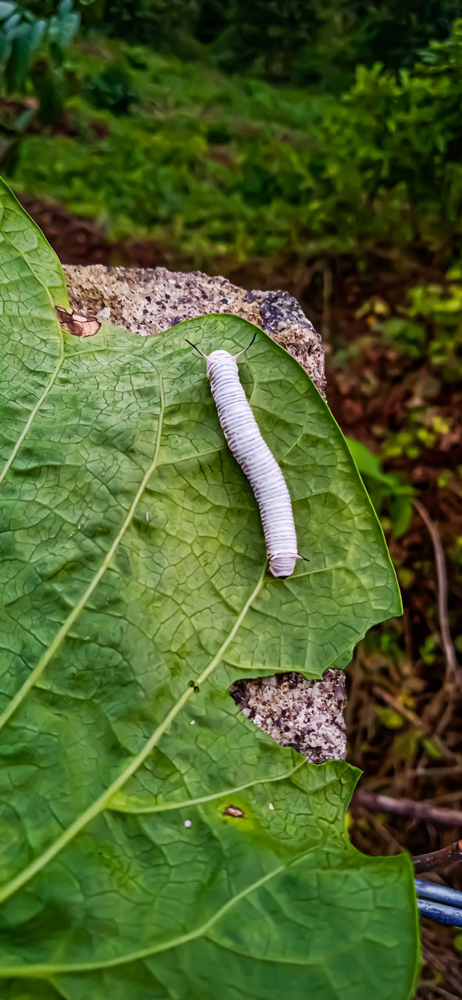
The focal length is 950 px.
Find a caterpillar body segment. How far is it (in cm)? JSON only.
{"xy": [254, 461], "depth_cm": 17.0}
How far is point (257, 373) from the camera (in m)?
0.180
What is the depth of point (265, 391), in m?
0.179
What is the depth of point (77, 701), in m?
0.160
